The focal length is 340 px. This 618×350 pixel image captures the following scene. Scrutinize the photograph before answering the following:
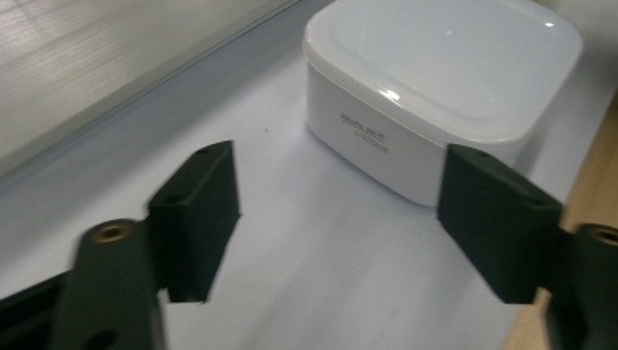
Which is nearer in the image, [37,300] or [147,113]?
[37,300]

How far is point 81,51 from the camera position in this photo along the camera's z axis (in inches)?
8.66

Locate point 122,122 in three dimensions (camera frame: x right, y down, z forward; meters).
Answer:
(-0.112, -0.031, 0.208)

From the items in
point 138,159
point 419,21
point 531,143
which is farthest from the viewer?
point 531,143

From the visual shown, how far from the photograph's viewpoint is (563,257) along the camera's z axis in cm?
6.9

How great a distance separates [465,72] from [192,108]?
158 mm

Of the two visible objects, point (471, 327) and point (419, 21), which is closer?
point (471, 327)

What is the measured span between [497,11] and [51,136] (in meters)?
0.247

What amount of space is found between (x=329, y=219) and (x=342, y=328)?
0.053m

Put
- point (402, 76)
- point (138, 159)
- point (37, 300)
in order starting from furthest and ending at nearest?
point (138, 159) → point (402, 76) → point (37, 300)

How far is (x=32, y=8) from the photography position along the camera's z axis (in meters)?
0.241

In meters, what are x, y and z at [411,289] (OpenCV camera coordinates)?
(0.049, 0.054, 0.161)

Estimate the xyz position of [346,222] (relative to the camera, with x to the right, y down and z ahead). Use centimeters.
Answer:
(2.0, 2.5, 17.9)

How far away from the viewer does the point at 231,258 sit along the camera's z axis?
164 mm

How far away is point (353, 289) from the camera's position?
0.523 ft

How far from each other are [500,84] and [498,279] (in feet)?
0.335

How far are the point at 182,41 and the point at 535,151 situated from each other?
0.792 feet

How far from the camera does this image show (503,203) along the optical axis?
0.261ft

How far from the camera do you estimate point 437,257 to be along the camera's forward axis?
17.1 cm

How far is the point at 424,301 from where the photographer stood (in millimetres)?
158

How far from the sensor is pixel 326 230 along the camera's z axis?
0.176m

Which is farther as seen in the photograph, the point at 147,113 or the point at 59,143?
the point at 147,113

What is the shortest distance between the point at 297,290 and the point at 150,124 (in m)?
0.133
